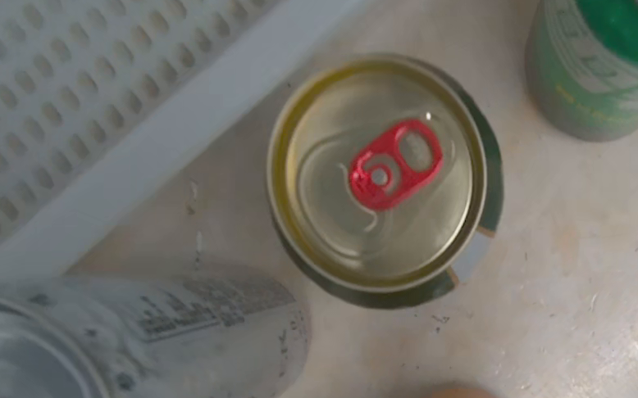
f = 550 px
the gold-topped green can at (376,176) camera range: 14.0cm
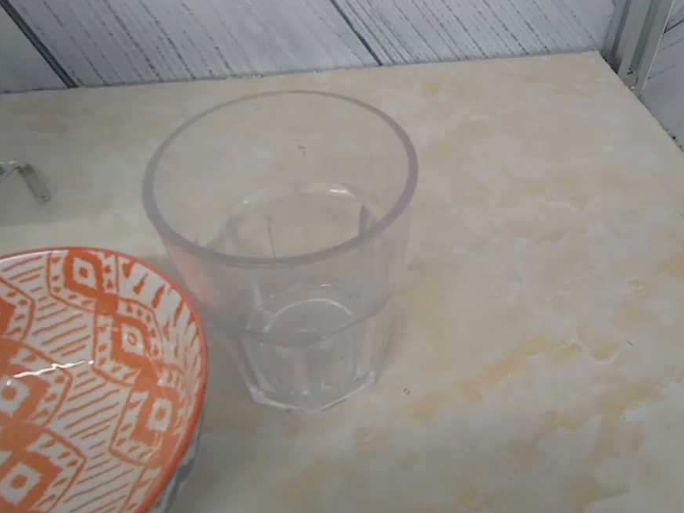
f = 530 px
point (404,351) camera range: 22.0cm
